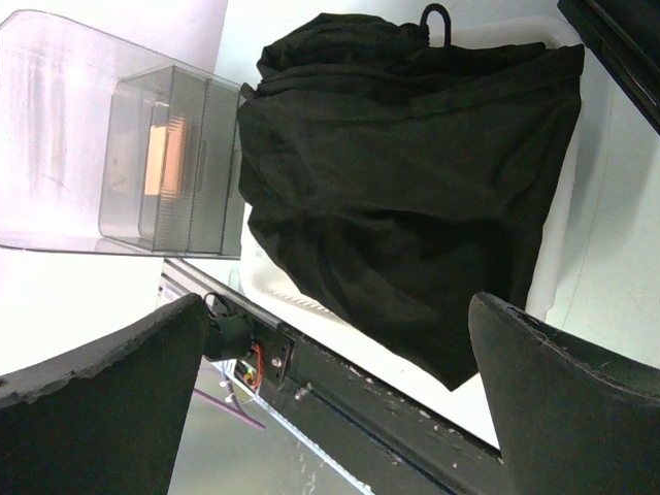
**Question:** camera to the black garment at pixel x=414, y=175 distance pls
(a) 323 millimetres (b) 570 millimetres (c) 1006 millimetres (d) 1775 millimetres
**Answer:** (a) 323 millimetres

**Question:** Using depth, how far is the black garment at pixel x=414, y=175 from the white basket at pixel x=557, y=258?
(a) 58 millimetres (b) 419 millimetres (c) 217 millimetres (d) 112 millimetres
**Answer:** (d) 112 millimetres

**Question:** Work out how far the white basket at pixel x=557, y=258 is from the camera's viewpoint.
(a) 537 millimetres (b) 1822 millimetres (c) 989 millimetres (d) 291 millimetres
**Answer:** (d) 291 millimetres

**Question:** What's the difference between how far point x=190, y=96 is and how far point x=656, y=165 is from the camera?
(a) 1316 millimetres (b) 249 millimetres (c) 434 millimetres (d) 756 millimetres
**Answer:** (b) 249 millimetres

**Question:** Estimate the camera's range to point x=243, y=63.
(a) 745 millimetres (b) 345 millimetres
**Answer:** (a) 745 millimetres

**Question:** Nearer to camera: point x=237, y=228, or point x=419, y=90?
(a) point x=419, y=90 (b) point x=237, y=228
**Answer:** (a) point x=419, y=90

**Question:** What's the as-the-crow-flies distance from point x=656, y=165 to point x=163, y=420?
(a) 388 millimetres (b) 201 millimetres (c) 104 millimetres (d) 749 millimetres
**Answer:** (a) 388 millimetres

